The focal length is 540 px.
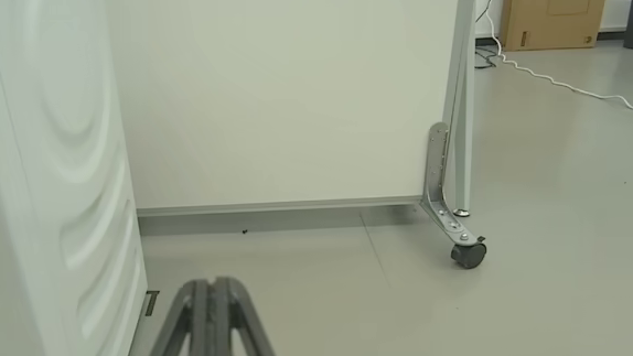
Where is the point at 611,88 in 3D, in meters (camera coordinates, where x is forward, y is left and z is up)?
(2.356, -1.116, 0.334)

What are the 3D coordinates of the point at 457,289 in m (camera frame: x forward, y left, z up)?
(1.013, -0.243, -0.200)

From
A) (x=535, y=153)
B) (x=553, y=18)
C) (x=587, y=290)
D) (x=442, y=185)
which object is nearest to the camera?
(x=587, y=290)

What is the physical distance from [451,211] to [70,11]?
0.851m

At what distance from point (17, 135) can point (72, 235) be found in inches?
6.10

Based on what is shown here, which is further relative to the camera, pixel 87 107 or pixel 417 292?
pixel 417 292

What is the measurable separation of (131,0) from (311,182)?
1.632 ft

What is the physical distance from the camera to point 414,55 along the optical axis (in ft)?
3.596

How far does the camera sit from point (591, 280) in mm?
1048

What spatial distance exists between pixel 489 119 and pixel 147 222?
124.8cm

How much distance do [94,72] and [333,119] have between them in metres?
0.555

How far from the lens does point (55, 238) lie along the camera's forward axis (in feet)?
1.671

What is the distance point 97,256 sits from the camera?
0.639 m

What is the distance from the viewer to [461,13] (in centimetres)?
108.8

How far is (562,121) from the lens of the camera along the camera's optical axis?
1971 mm

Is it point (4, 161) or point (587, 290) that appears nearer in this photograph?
point (4, 161)

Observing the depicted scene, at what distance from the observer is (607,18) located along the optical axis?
353.5 centimetres

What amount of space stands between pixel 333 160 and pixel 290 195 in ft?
0.376

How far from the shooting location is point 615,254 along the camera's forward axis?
114.3 cm

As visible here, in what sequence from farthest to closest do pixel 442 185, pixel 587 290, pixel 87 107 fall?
pixel 442 185
pixel 587 290
pixel 87 107

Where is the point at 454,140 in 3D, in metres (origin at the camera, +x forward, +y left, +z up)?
(1.184, -0.272, 0.071)

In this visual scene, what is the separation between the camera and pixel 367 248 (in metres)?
1.140

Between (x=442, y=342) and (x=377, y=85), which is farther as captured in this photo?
(x=377, y=85)
